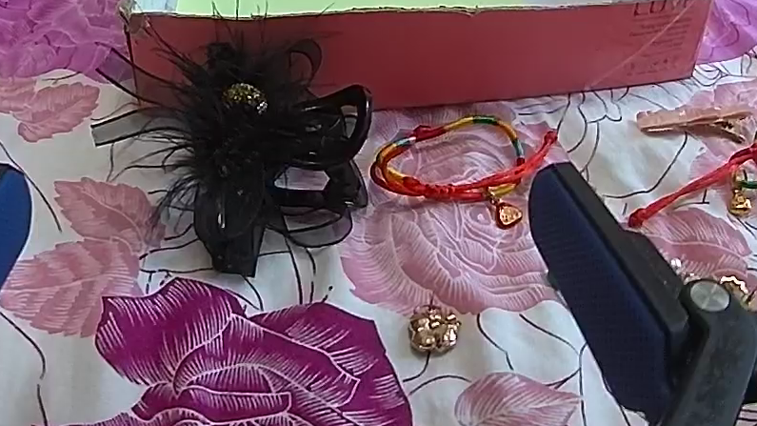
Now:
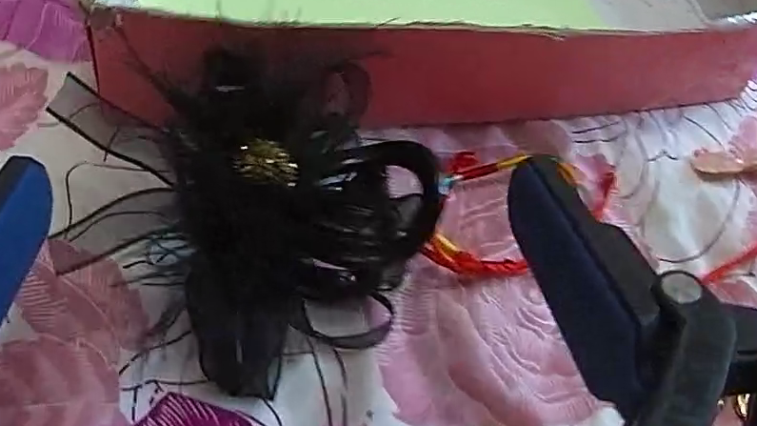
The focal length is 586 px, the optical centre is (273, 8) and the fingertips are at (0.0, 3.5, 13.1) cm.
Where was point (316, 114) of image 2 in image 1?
[285, 79]
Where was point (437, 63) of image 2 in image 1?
[378, 45]
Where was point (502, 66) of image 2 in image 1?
[433, 46]
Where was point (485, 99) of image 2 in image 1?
[430, 82]
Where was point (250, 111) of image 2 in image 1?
[236, 76]
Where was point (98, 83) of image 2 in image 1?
[137, 86]
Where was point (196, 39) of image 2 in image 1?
[201, 32]
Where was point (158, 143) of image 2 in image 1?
[179, 123]
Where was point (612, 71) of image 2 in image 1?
[539, 51]
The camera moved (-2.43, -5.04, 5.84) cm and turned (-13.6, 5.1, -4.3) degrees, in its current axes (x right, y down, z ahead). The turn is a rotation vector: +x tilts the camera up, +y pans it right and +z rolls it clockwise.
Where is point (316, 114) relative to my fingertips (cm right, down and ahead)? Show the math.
In image 1: (285, 79)
Lens distortion: small
Corrected for the turn = (285, 79) rotated by (13.6, -5.1, 4.3) degrees = (232, -62)
Shift in y = -62 - 114 = -176 px
Pixels from centre = -62 - 8 = -70 px
Depth = (focal length · move down - pixels from centre · move ahead) / shift = (586 · (-5.04) - (-70) · 5.84) / (-176) = (-2953.44 - (-408.8)) / (-176) = -2544.64 / (-176) = 14.5 cm
Right of the camera = (x - centre x) · depth / focal length = (316 - 273) · 14.5 / 586 = 1.1 cm
Down from the camera = (y - centre y) · depth / focal length = (114 - 8) · 14.5 / 586 = 2.6 cm
From the fingertips = (right, down, depth) - fingertips = (1.1, 2.6, 14.5) - (0.0, 3.5, 13.1) = (1.1, -0.9, 1.4) cm
Would the fingertips close on that exact spot? no
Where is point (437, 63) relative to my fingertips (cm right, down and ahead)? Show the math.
In image 1: (378, 45)
Lens distortion: small
Corrected for the turn = (378, 45) rotated by (13.6, -5.1, 4.3) degrees = (328, -89)
Shift in y = -89 - 63 = -152 px
Pixels from centre = -89 - 8 = -97 px
Depth = (focal length · move down - pixels from centre · move ahead) / shift = (586 · (-5.04) - (-97) · 5.84) / (-152) = (-2953.44 - (-566.48)) / (-152) = -2386.96 / (-152) = 15.7 cm
Right of the camera = (x - centre x) · depth / focal length = (437 - 273) · 15.7 / 586 = 4.4 cm
Down from the camera = (y - centre y) · depth / focal length = (63 - 8) · 15.7 / 586 = 1.5 cm
From the fingertips = (right, down, depth) - fingertips = (4.4, 1.5, 15.7) - (0.0, 3.5, 13.1) = (4.4, -2.0, 2.6) cm
Would the fingertips close on that exact spot? no
